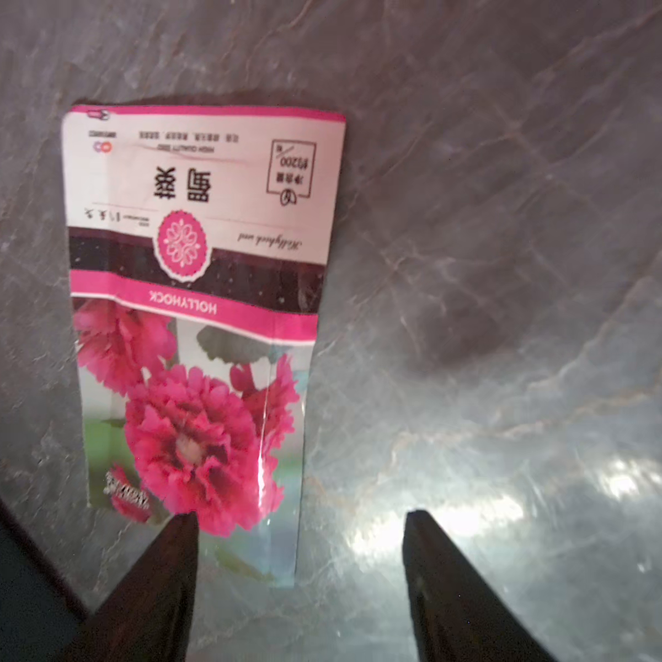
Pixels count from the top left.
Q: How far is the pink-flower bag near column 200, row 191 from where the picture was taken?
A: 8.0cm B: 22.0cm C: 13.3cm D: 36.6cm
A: C
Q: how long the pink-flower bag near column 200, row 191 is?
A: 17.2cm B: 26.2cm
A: A
